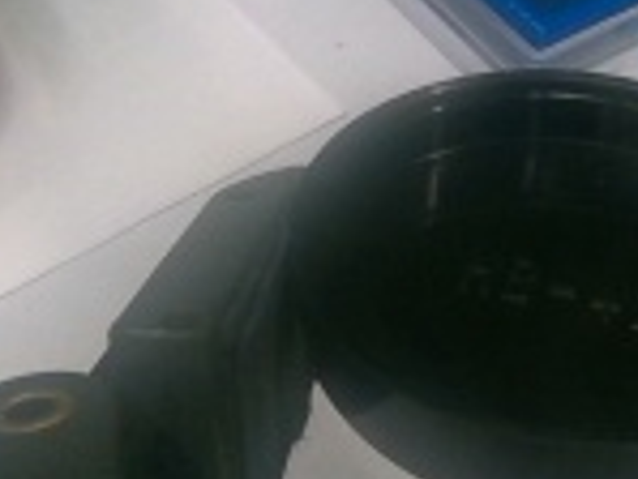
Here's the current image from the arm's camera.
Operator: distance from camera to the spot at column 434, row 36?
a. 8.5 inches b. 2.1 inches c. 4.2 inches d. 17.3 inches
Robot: a. 8.5 inches
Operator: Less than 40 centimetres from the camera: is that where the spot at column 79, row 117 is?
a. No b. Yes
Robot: b. Yes
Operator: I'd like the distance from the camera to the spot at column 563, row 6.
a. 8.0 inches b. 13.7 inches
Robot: a. 8.0 inches
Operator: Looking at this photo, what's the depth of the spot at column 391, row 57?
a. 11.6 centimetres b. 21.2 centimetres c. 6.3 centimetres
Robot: b. 21.2 centimetres
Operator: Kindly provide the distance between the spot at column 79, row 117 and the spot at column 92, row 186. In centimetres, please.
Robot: 1.9 centimetres
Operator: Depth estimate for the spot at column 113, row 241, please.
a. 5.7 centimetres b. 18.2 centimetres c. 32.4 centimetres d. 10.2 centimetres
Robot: b. 18.2 centimetres
